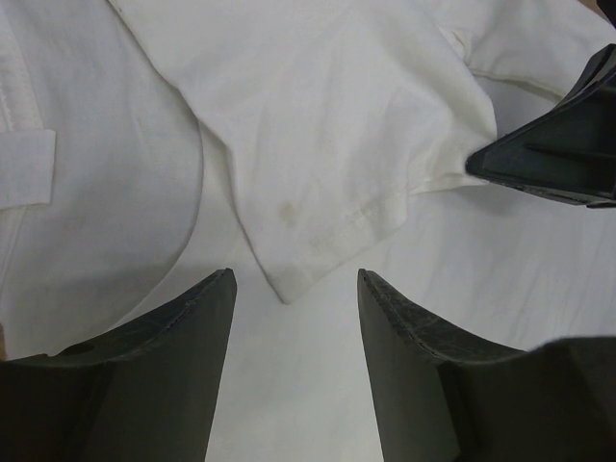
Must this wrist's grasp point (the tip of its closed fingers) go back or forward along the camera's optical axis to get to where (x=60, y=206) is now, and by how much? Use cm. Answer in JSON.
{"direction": "back", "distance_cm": 2.1}

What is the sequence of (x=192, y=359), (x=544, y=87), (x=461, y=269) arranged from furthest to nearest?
(x=544, y=87)
(x=461, y=269)
(x=192, y=359)

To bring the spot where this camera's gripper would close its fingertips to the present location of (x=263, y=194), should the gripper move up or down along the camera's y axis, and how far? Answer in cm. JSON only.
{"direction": "up", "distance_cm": 3.6}

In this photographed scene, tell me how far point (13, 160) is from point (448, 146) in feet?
0.738

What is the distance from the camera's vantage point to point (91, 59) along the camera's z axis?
139 mm

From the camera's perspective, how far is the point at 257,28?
0.564 feet

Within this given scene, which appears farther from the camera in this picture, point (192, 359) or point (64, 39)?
point (64, 39)

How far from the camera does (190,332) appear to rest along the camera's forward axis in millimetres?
96

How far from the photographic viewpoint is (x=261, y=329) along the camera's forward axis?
194 millimetres

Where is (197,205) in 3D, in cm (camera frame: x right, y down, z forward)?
(-5.1, -1.4, 16.8)

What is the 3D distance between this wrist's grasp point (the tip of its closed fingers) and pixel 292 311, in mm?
60

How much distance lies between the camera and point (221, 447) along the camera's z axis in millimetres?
188

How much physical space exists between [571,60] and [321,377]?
1.198ft

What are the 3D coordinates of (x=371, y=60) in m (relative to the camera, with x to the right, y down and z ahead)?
(0.034, -0.101, 0.214)

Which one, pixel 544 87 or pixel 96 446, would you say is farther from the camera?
pixel 544 87

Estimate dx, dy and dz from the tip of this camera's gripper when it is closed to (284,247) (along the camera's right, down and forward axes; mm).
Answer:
(-8, -10, 46)

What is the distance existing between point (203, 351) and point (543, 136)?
224 mm

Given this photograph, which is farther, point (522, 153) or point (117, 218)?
point (522, 153)

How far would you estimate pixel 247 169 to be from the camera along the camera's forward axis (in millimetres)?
176

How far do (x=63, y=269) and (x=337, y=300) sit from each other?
139mm

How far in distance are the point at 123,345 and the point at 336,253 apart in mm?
150

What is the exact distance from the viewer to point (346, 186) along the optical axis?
0.711 feet

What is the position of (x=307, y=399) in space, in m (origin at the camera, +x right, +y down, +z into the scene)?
(-0.002, 0.094, 0.216)

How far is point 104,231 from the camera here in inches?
5.63

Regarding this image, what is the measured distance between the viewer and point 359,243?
226 mm

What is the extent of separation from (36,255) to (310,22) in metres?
0.158

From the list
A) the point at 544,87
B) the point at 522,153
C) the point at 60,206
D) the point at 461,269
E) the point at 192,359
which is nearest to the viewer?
the point at 192,359
